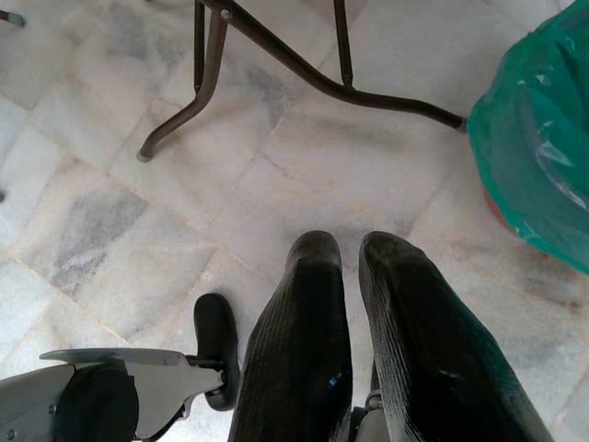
**Which has the larger distance to the camera, the spot at column 206, row 327 or the pale tiled floor at pixel column 110, row 212? Reply in plain English.**
Looks like the pale tiled floor at pixel column 110, row 212.

**Depth of the spot at column 580, row 263 from the viewer in inches? Tell me briefly.**
Roughly 16.5 inches from the viewpoint.

**What's the straight distance from the spot at column 137, row 18 over to the pale tiled floor at pixel column 110, row 212 in inches? Answer in a sentence.**
It comes to 18.9 inches.

**What is the depth value of the spot at column 137, row 18 in inches? Tell me briefly.**
34.9 inches or so.

